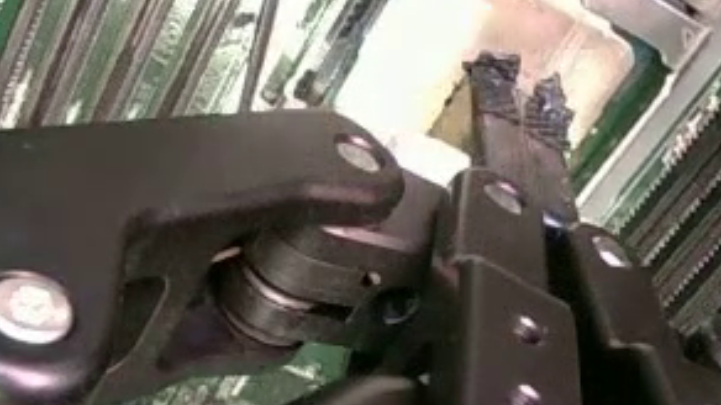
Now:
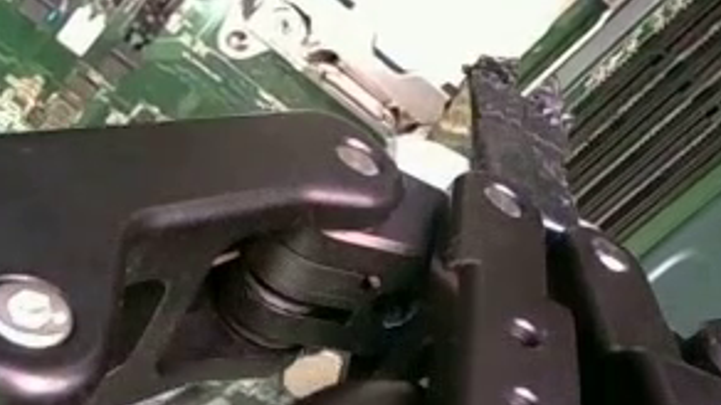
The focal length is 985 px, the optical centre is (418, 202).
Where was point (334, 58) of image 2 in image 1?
hidden
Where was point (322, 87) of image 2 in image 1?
hidden
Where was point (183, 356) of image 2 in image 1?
on the gripper
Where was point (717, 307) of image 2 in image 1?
out of view
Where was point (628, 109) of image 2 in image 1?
out of view
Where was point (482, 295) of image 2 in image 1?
on the gripper
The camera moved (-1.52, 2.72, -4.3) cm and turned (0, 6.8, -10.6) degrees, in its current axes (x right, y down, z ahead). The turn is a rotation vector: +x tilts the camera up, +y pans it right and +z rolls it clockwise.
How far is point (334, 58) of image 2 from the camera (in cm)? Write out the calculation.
Same point in image 1: hidden, so can't triangulate
Depth ≈ 23.0 cm
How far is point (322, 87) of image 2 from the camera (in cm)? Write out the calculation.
Same point in image 1: hidden, so can't triangulate
Depth ≈ 23.9 cm
